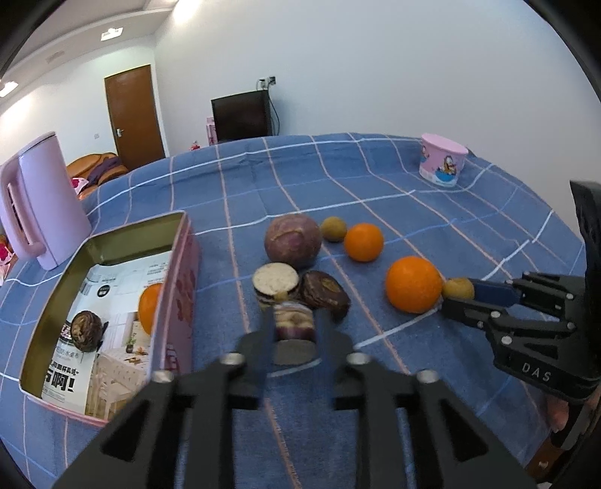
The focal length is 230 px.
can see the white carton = N
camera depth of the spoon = not in this picture
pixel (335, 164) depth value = 15.3 inches
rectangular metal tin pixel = (180, 271)
